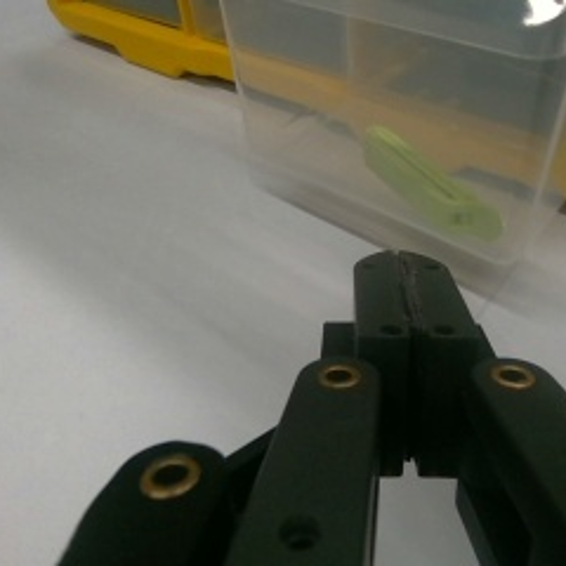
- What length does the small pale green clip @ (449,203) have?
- 48 mm
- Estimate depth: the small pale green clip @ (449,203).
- 150 mm
